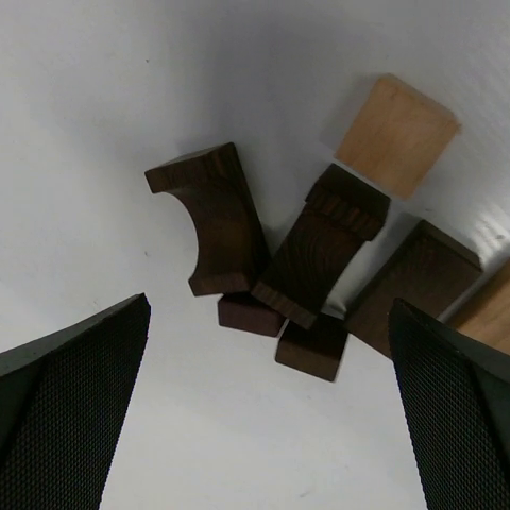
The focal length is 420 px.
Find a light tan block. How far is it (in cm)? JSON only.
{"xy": [402, 130], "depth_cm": 13.4}
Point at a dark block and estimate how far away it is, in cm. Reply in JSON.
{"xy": [313, 351], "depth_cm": 18.6}
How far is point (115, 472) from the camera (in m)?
0.332
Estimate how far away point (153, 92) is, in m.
0.184
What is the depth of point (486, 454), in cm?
7.7
